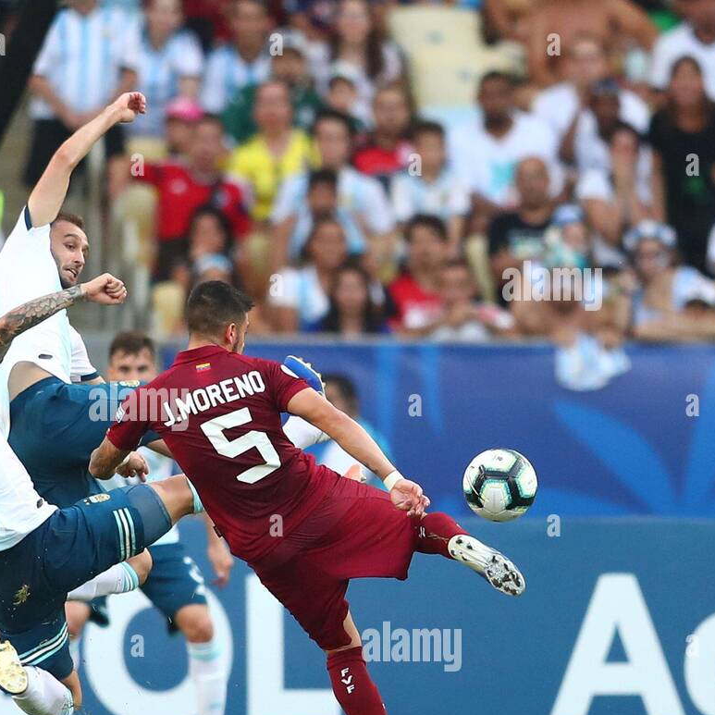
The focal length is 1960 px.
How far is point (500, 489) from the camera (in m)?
7.531
